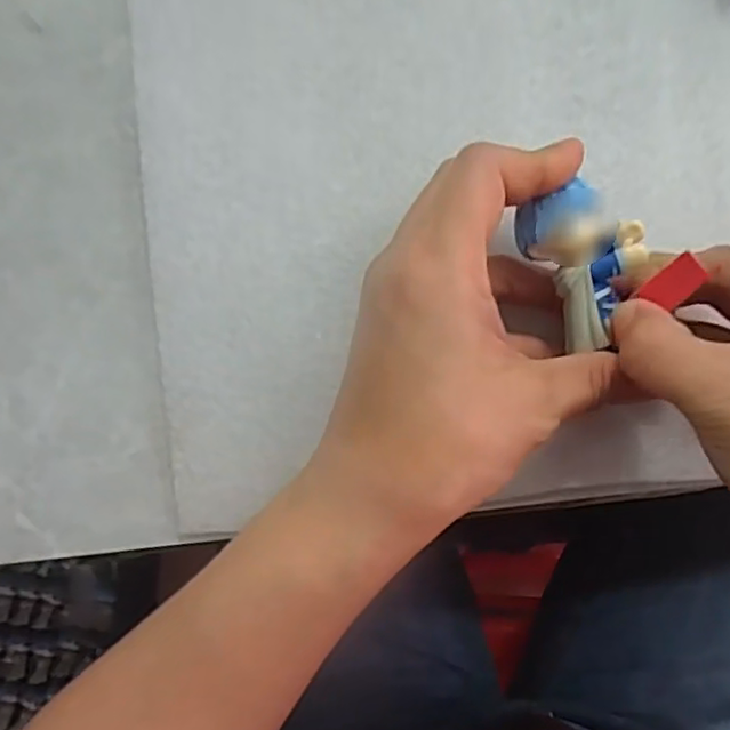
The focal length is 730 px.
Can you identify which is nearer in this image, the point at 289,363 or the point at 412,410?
the point at 412,410

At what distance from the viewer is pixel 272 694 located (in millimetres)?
215

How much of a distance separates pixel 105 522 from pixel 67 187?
113 millimetres

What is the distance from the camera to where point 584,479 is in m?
0.253

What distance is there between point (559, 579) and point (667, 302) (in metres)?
0.332

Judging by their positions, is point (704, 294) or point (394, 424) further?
point (704, 294)

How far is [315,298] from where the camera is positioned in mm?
265

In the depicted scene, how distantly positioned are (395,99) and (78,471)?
16.9cm

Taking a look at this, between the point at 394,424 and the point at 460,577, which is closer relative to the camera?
the point at 394,424

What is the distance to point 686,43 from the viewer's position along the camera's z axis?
28.6cm

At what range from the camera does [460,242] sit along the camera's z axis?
0.205m

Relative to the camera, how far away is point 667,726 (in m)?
0.386

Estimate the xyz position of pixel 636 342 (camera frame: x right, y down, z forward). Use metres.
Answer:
(0.080, -0.006, 0.209)

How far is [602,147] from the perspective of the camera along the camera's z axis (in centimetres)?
27.8

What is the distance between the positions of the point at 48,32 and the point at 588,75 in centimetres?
18.6

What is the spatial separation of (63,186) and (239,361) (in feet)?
0.276

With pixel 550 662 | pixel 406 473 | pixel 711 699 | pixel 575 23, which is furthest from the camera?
pixel 550 662

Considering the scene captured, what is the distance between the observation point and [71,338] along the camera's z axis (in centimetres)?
27.1

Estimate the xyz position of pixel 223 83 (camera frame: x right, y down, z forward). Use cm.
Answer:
(-4.4, -8.9, 27.9)

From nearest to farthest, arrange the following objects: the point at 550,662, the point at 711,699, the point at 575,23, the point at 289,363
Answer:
the point at 289,363 < the point at 575,23 < the point at 711,699 < the point at 550,662

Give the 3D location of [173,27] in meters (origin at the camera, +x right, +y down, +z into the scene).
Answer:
(-0.059, -0.106, 0.282)

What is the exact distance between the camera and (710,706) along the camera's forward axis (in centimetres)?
39.0

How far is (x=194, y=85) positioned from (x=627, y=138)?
0.495ft
